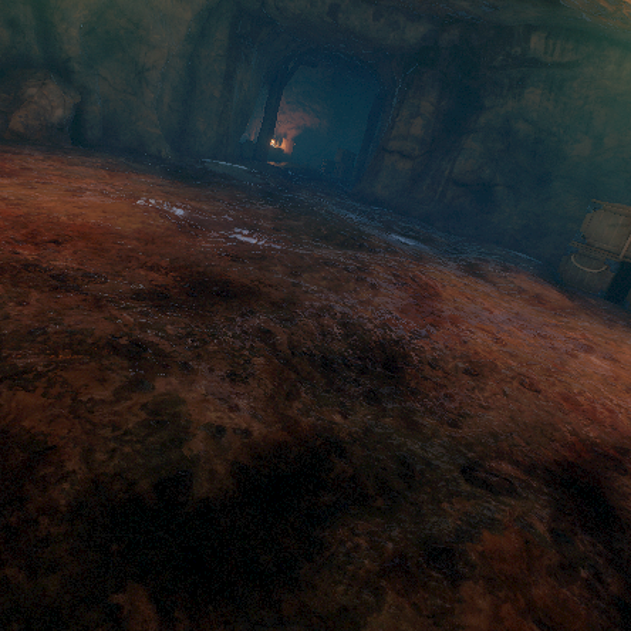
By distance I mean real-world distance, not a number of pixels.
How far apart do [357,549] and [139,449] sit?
99 cm

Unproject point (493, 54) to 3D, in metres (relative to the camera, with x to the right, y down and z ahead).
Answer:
(4.44, -6.56, 11.07)

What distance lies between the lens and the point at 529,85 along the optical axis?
11.6 meters

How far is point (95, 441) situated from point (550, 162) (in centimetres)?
1431

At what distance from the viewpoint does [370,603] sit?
5.68 ft

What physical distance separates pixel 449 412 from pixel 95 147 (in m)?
9.81

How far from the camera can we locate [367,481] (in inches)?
91.2

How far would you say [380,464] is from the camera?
96.6 inches

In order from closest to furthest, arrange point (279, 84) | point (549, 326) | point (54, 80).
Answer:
point (549, 326) → point (54, 80) → point (279, 84)

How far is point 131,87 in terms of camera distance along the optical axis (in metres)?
10.8

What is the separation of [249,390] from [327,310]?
1631 millimetres

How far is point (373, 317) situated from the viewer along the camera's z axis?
4301 millimetres

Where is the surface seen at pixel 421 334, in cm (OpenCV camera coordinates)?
(94, 15, 426)

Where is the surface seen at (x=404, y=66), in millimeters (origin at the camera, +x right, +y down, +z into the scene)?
(2609, -7408, 12906)

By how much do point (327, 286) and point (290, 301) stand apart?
756 mm

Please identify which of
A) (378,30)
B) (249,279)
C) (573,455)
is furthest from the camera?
(378,30)

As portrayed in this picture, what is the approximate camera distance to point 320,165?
2196 centimetres

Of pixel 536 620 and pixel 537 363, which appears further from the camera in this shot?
pixel 537 363

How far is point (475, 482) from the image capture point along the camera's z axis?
2557 mm

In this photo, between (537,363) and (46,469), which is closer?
(46,469)

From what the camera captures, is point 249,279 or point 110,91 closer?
point 249,279

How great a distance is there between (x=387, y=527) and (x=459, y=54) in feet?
42.4

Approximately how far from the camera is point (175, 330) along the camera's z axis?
9.92ft
